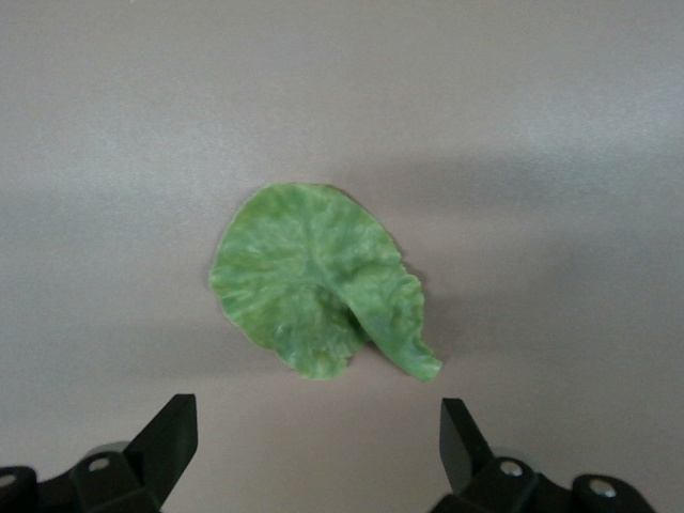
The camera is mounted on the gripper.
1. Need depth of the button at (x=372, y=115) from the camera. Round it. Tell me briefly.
I don't see the button anywhere in the frame.
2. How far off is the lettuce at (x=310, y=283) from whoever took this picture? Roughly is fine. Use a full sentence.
The lettuce at (x=310, y=283) has a depth from the camera of 245 mm.
